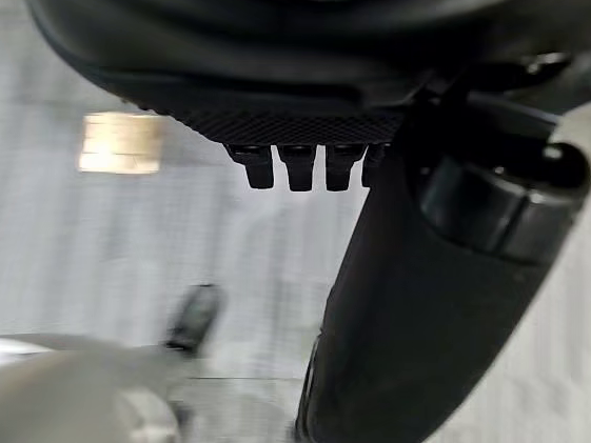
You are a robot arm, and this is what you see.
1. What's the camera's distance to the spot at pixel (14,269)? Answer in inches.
25.5
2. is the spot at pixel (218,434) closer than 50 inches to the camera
yes
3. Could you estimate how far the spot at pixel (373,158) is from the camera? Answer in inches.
5.1
